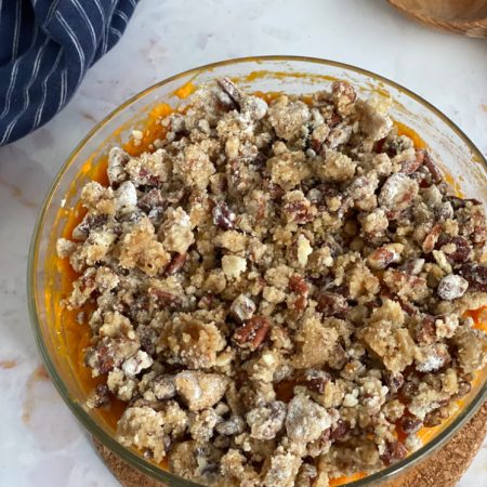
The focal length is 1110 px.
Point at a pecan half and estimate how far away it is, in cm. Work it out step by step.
Location: (252, 332)
Edges: (237, 344), (267, 319)
Size in pixels = sqrt((267 - 237)**2 + (344 - 319)**2) = 39 px
True size ~ 1.9 cm
Depth = focal length * true size / size in pixels = 1110 * 1.9 / 39 = 54.1 cm
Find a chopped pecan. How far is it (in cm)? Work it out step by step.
Location: (397, 193)
Edges: (382, 206), (413, 180)
Size in pixels = sqrt((413 - 382)**2 + (206 - 180)**2) = 40 px
True size ~ 2.1 cm
Depth = focal length * true size / size in pixels = 1110 * 2.1 / 40 = 58.3 cm
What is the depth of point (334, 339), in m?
0.524
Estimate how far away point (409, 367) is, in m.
0.527
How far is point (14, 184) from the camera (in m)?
0.679
